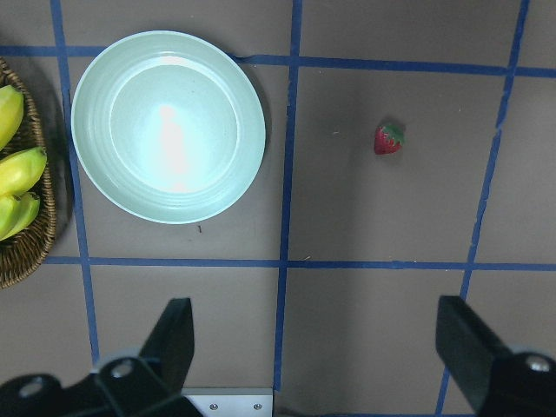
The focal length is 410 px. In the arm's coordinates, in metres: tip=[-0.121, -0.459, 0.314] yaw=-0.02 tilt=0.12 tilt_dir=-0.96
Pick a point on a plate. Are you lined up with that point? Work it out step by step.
Plate: at (168, 117)
Going straight down, the gripper lands at: (280, 158)
Gap right in the picture ≈ -0.118 m
Gap up in the picture ≈ 0.049 m
Picture right, in the arm's axes = (cos(yaw), sin(yaw)) = (cos(-0.02), sin(-0.02)) = (1.000, -0.020)
Picture up, in the arm's axes = (-sin(yaw), cos(yaw)) = (0.020, 1.000)
Move = gap right · picture right + gap up · picture up = -0.118 · (1.000, -0.020) + 0.049 · (0.020, 1.000) = (-0.117, 0.051) m
Goal = tip + move = (-0.121, -0.459) + (-0.117, 0.051) = (-0.238, -0.408) m
Length of the move = √((-0.117)² + 0.051²) = 0.128 m
Lined up (within 0.02 m)? 0.128 ≥ 0.02, so no
